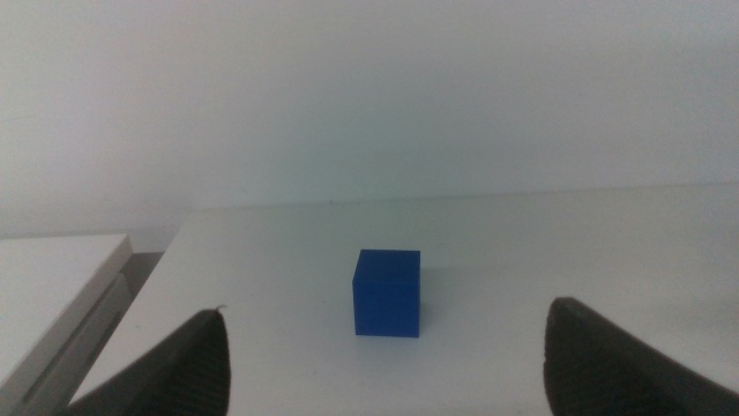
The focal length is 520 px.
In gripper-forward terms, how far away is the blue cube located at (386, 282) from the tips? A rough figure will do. 25 cm.
